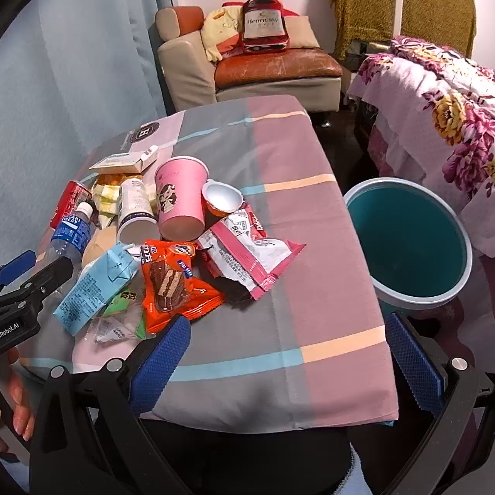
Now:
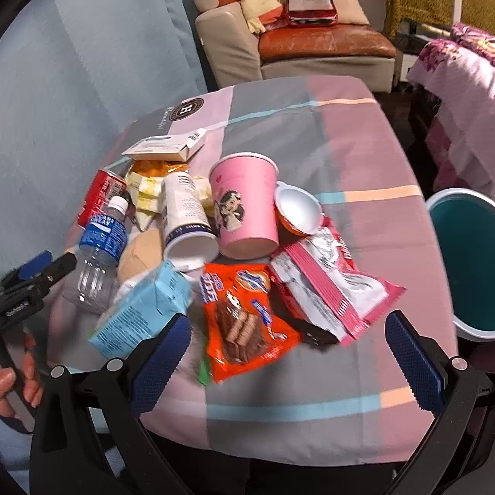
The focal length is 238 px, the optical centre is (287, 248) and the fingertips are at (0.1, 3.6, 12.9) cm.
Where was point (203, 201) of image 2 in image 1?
[151, 201]
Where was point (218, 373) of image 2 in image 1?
[150, 323]
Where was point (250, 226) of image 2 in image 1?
[180, 208]
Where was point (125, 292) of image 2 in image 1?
[86, 273]
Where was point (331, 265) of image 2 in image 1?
[241, 231]
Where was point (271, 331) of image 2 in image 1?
[193, 285]
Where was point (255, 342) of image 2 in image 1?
[179, 293]
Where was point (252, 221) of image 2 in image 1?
[182, 204]
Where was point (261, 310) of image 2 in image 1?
[184, 267]
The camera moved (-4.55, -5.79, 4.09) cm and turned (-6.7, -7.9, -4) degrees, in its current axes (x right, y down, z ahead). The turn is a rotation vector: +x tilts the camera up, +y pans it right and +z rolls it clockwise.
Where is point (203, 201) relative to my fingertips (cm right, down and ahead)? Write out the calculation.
Same point in image 1: (151, 201)
Lens distortion: too large to triangulate
Depth by eye ≈ 26.7 cm
Right of the camera ≈ -10.0 cm
Down from the camera ≈ -5.6 cm
Offset = (right, down, depth) - fingertips = (-10.0, -5.6, 26.7) - (0.1, 3.6, 12.9) = (-10.1, -9.2, 13.8) cm
Between the fingers? no
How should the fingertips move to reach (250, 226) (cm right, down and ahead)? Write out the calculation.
Same point in image 1: (180, 208)
Lens distortion: too large to triangulate
Depth by eye ≈ 19.2 cm
Right of the camera = (x - centre x) × depth / focal length = (250 - 287) × 19.2 / 238 = -3.0 cm
Down from the camera = (y - centre y) × depth / focal length = (226 - 248) × 19.2 / 238 = -1.8 cm
Offset = (right, down, depth) - fingertips = (-3.0, -1.8, 19.2) - (0.1, 3.6, 12.9) = (-3.1, -5.4, 6.3) cm
Between the fingers? no
